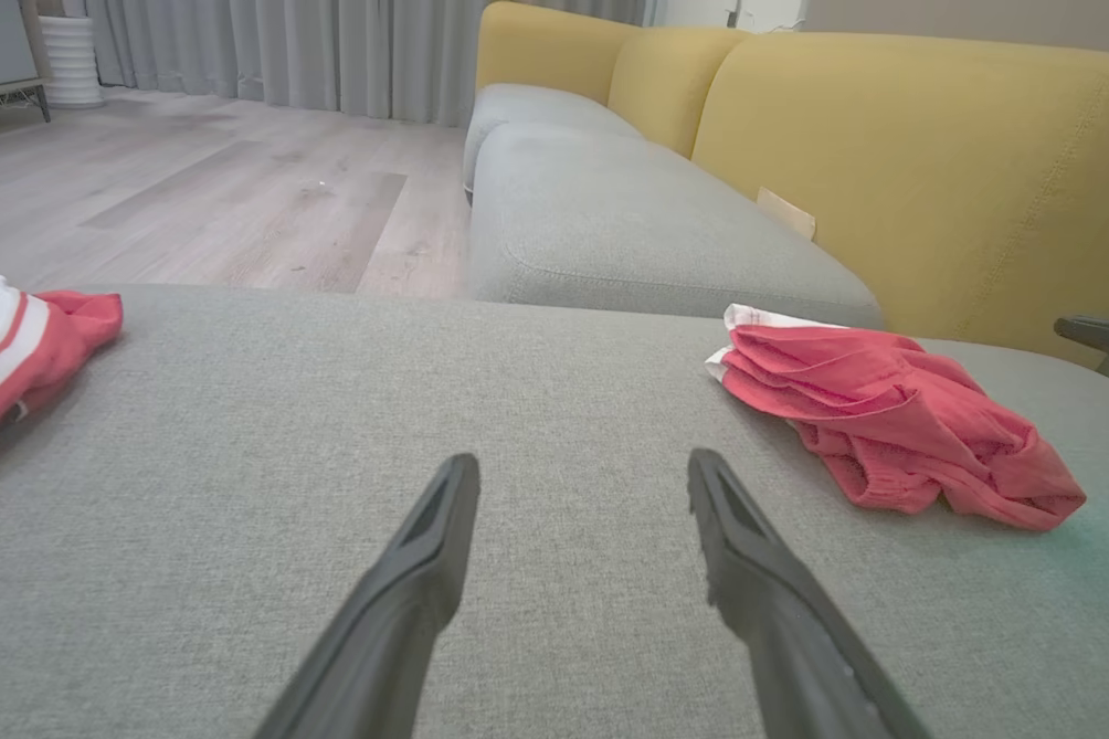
Before I go further, how long is the garment at (917, 440)? Report lengths in cm. Tell me briefly.
It's about 19.1 centimeters long.
Give me the depth of the grey seat at (112, 589). Report lengths in cm. Tell me briefly.
Depth: 18.4 centimeters.
How far away from the viewer does the garment at (917, 440) sit? Report lengths in cm. Tell me briefly.
I'd estimate 25.6 centimeters.
